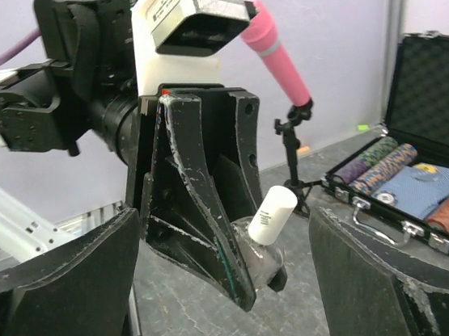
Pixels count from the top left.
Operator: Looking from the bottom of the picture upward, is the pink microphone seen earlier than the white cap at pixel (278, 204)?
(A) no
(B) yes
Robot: (A) no
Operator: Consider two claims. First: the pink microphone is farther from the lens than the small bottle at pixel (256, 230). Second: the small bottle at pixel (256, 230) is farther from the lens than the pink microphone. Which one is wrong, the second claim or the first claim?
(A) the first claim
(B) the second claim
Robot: (B) the second claim
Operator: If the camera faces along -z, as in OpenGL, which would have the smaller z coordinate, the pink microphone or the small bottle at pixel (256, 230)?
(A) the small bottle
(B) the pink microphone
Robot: (B) the pink microphone
